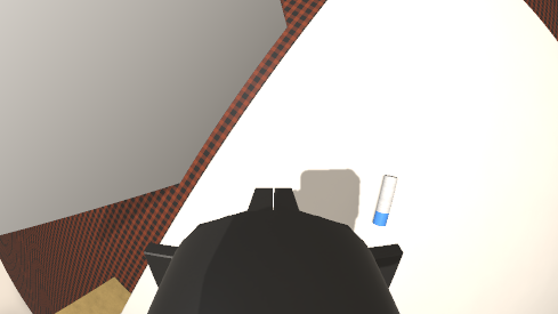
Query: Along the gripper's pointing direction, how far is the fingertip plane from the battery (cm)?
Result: 8.0 centimeters
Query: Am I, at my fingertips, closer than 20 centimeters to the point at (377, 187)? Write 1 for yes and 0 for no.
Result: 1
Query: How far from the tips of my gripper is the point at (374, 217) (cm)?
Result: 14.7 centimeters
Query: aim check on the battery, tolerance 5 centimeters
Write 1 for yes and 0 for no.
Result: 0
